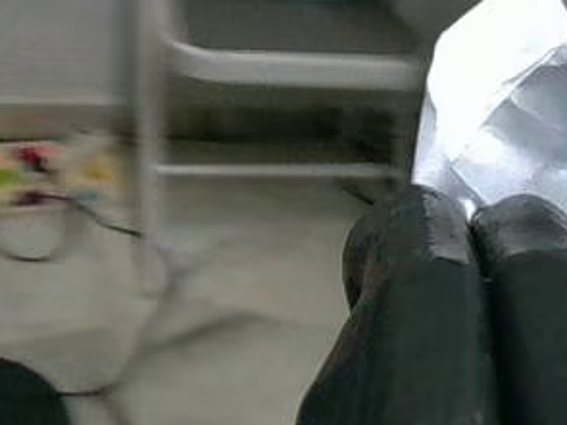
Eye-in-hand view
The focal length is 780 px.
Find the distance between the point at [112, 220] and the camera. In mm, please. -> 1277 mm
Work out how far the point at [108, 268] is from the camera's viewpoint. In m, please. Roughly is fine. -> 1.19 m
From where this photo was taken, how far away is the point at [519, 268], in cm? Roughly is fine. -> 8 cm
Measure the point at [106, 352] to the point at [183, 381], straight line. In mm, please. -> 111 mm
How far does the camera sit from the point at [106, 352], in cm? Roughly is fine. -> 107 cm
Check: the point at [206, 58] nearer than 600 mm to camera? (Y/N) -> N
